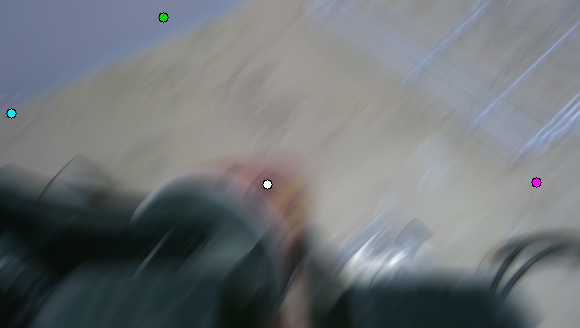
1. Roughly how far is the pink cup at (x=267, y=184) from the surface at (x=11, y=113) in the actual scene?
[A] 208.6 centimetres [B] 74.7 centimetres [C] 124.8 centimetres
[B] 74.7 centimetres
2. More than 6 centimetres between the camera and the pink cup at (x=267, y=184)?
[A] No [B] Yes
[B] Yes
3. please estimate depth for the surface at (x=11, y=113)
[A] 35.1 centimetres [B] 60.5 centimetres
[B] 60.5 centimetres
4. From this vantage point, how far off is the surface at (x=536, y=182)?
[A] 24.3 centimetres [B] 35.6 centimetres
[B] 35.6 centimetres
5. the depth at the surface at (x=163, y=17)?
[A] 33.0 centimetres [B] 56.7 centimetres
[B] 56.7 centimetres
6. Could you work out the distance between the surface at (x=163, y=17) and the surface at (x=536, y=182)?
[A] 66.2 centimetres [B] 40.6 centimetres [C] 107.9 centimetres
[A] 66.2 centimetres
